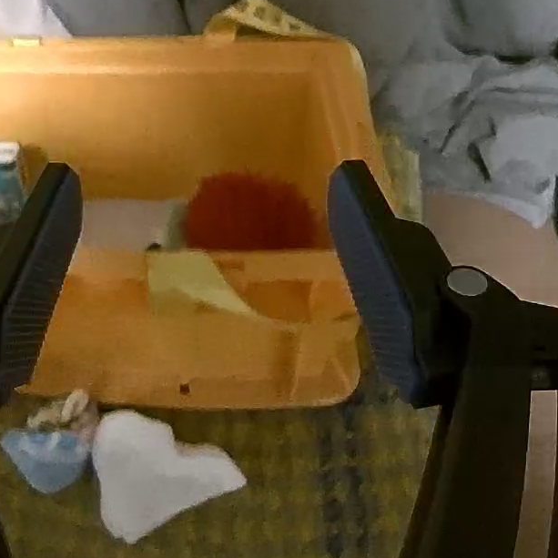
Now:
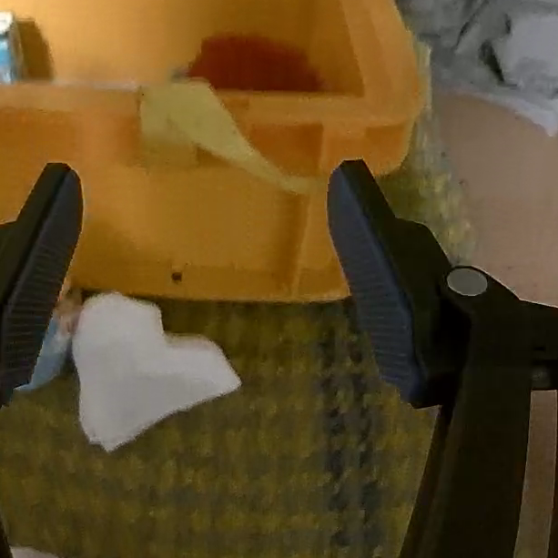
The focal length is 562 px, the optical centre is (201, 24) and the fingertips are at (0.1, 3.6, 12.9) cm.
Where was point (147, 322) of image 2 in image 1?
[160, 435]
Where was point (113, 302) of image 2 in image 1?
[128, 418]
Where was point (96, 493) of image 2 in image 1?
out of view
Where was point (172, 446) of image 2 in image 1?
[186, 537]
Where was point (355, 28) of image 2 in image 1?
[343, 152]
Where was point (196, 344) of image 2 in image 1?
[205, 452]
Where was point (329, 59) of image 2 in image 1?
[319, 187]
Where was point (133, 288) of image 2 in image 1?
[145, 401]
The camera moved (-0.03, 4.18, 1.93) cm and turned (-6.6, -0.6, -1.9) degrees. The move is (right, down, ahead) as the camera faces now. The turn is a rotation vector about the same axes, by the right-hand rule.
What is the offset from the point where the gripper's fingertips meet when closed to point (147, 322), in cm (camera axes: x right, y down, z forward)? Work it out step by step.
Same point in image 1: (160, 435)
Lens distortion: too large to triangulate
Depth ≈ 21.0 cm
Right of the camera ≈ -2.3 cm
Down from the camera ≈ 12.4 cm
From the fingertips = (right, down, depth) − fingertips = (-2.3, 12.4, 21.0) − (0.1, 3.6, 12.9) = (-2.4, 8.8, 8.1) cm
Between the fingers? no
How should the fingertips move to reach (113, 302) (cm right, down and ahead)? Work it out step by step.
Same point in image 1: (128, 418)
Lens distortion: too large to triangulate
Depth ≈ 22.4 cm
Right of the camera ≈ -3.9 cm
Down from the camera ≈ 12.3 cm
From the fingertips = (right, down, depth) − fingertips = (-3.9, 12.3, 22.4) − (0.1, 3.6, 12.9) = (-4.0, 8.7, 9.5) cm
Between the fingers? no
